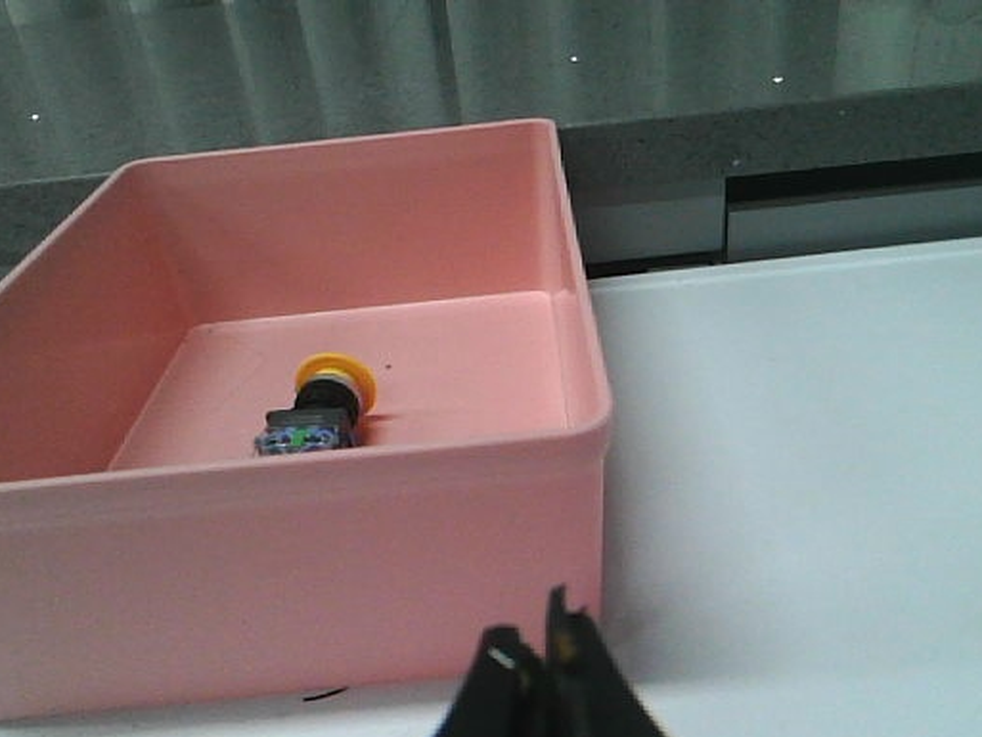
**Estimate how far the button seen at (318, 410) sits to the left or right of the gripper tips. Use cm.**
left 10 cm

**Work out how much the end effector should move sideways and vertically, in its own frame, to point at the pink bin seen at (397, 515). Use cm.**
left 4 cm, down 5 cm

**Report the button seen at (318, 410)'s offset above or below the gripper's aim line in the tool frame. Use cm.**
down 6 cm

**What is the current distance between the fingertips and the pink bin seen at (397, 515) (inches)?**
6 in

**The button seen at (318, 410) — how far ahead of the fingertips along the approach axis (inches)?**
12 in

